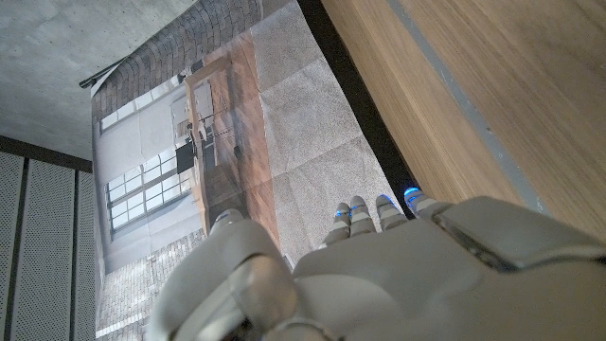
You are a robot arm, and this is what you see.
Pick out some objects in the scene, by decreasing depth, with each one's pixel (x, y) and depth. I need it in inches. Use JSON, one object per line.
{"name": "grey perforated panel", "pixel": [84, 297], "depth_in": 41.9}
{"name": "wooden panel", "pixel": [441, 150], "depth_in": 12.1}

